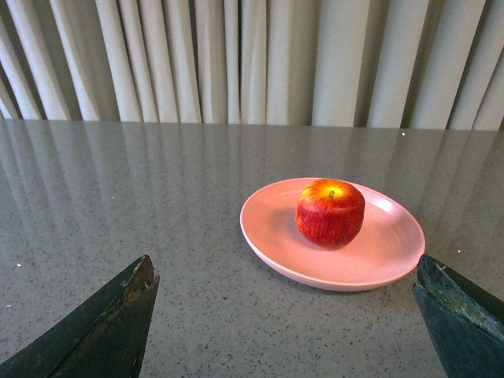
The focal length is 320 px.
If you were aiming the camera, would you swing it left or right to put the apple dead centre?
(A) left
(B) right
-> (B)
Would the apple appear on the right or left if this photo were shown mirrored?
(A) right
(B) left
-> (B)
